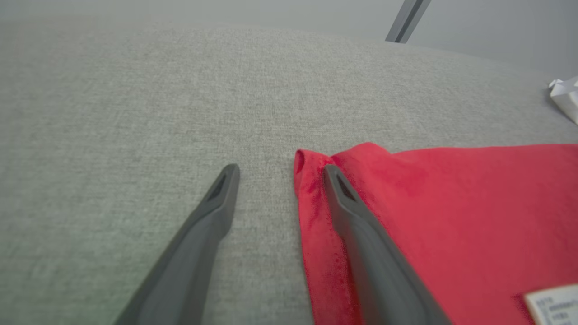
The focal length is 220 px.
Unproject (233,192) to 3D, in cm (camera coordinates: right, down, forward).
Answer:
(-2.2, 1.4, 8.8)

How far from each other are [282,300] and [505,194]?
0.410 feet

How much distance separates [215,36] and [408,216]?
201 millimetres

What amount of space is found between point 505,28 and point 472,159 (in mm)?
673

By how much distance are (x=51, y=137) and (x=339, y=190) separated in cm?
14.0

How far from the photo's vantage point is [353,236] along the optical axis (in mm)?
72

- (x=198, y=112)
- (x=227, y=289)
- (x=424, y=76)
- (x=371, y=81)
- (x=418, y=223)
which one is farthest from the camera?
(x=424, y=76)

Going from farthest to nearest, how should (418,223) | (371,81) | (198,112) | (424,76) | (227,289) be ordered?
(424,76) → (371,81) → (198,112) → (418,223) → (227,289)

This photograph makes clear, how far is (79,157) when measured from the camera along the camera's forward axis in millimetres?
100

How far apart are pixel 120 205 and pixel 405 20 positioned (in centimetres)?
64.0

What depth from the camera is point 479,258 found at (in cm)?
9.0

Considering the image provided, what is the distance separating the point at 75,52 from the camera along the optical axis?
0.155 meters

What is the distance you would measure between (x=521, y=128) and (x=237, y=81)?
0.215m

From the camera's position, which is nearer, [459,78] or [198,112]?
[198,112]

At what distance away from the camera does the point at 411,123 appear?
0.146 meters

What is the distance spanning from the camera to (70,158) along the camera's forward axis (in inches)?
3.91

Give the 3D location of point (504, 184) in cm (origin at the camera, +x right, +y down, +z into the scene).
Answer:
(11.7, 1.5, 11.6)

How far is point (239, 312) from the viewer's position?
0.238 ft

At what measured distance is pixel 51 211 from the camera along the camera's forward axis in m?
0.084

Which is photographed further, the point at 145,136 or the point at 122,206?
the point at 145,136

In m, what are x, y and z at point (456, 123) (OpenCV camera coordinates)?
(0.118, -0.023, 0.153)

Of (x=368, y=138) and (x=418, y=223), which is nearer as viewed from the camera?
(x=418, y=223)

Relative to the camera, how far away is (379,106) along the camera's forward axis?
15.3cm
